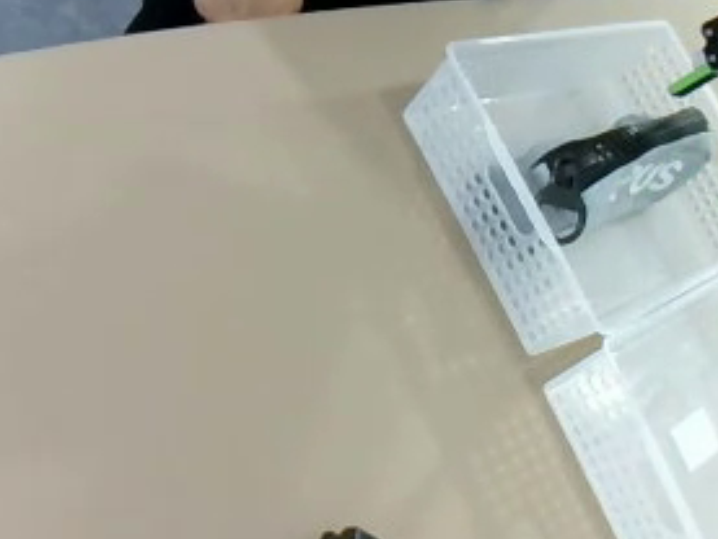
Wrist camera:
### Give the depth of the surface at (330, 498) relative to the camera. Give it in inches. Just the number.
19.9

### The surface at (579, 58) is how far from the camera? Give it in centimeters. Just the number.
72.5

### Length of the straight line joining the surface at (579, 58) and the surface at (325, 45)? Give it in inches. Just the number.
8.4

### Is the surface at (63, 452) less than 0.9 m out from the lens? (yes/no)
yes

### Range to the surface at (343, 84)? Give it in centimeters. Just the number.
63.8

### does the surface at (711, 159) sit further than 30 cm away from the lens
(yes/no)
yes

